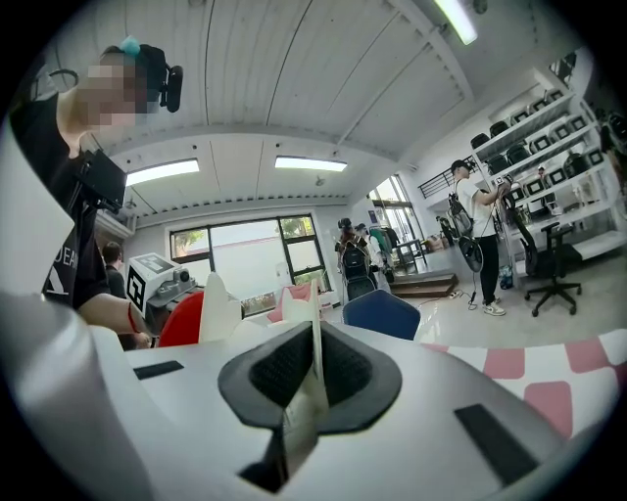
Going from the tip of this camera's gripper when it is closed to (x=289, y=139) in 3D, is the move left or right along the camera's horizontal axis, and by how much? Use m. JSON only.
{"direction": "left", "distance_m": 0.336}

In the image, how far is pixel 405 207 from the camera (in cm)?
535.8

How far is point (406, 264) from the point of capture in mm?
3532

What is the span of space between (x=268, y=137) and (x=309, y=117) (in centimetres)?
56.8

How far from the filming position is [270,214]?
3.337 m

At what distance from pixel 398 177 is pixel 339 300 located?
5.849 meters

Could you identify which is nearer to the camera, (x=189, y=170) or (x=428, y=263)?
(x=189, y=170)

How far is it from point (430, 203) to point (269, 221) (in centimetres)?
713.3

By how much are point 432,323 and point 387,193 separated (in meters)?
4.946

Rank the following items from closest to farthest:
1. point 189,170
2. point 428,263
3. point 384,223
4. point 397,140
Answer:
1. point 189,170
2. point 397,140
3. point 428,263
4. point 384,223

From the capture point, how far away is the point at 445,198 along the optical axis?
527.3cm

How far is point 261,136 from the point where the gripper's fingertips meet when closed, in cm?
206.9

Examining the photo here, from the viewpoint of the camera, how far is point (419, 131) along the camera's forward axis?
1.931 m

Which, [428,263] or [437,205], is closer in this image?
[428,263]

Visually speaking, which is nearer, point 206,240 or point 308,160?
point 308,160

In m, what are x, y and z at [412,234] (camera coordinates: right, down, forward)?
(3.866, -0.546, 5.275)

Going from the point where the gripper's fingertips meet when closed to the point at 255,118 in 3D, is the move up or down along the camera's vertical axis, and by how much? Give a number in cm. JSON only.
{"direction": "up", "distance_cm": 155.8}

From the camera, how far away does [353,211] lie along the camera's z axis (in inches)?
165.90

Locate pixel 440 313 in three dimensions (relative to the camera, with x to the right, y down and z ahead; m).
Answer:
(1.631, 0.862, 1.507)

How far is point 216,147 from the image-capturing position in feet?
4.855

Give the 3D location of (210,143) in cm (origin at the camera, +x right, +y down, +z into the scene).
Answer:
(-132.1, -131.3, 138.6)

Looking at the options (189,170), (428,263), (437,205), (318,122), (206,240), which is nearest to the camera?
(189,170)

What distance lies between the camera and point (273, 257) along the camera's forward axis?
329.9 cm

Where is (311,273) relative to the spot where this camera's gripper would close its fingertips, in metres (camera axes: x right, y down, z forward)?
(-0.110, 0.574, 3.491)

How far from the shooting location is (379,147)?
90.10 inches

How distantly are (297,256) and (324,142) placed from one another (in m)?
2.481

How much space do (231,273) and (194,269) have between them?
0.810m
